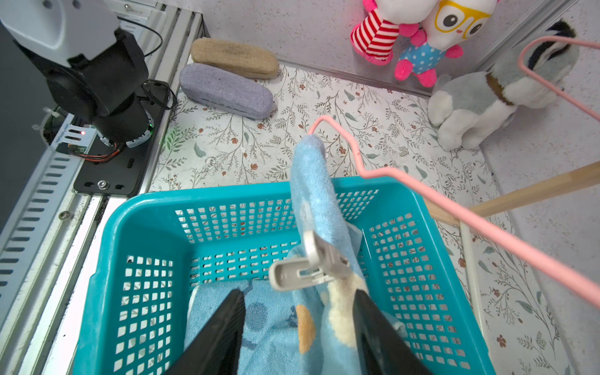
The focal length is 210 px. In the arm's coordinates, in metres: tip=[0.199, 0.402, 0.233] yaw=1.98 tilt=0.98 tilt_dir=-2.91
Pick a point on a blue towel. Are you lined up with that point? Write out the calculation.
Blue towel: at (280, 323)
Going straight down, the gripper lands at: (260, 304)
Error right in the picture ≈ 0.023 m
Error up in the picture ≈ -0.018 m
Picture right, in the arm's axes = (cos(yaw), sin(yaw)) = (cos(1.98), sin(1.98)) = (-0.398, 0.917)
Picture up, in the arm's axes = (-sin(yaw), cos(yaw)) = (-0.917, -0.398)
Move = error right × picture right + error up × picture up = 0.023 × (-0.398, 0.917) + (-0.018) × (-0.917, -0.398) = (0.007, 0.028) m
Goal = tip + move = (0.199, 0.402) + (0.007, 0.028) = (0.206, 0.430) m
Length of the move = √(0.007² + 0.028²) = 0.029 m
Lined up (within 0.02 m)? 0.029 ≥ 0.02, so no
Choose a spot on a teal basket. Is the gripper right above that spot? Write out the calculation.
Teal basket: at (184, 238)
Going straight down, the gripper lands at: (260, 304)
Error right in the picture ≈ -0.099 m
Error up in the picture ≈ 0.065 m
Picture right, in the arm's axes = (cos(yaw), sin(yaw)) = (cos(1.98), sin(1.98)) = (-0.398, 0.917)
Picture up, in the arm's axes = (-sin(yaw), cos(yaw)) = (-0.917, -0.398)
Move = error right × picture right + error up × picture up = -0.099 × (-0.398, 0.917) + 0.065 × (-0.917, -0.398) = (-0.020, -0.117) m
Goal = tip + move = (0.199, 0.402) + (-0.020, -0.117) = (0.179, 0.285) m
Length of the move = √((-0.020)² + (-0.117)²) = 0.119 m
Lined up (within 0.02 m)? 0.119 ≥ 0.02, so no
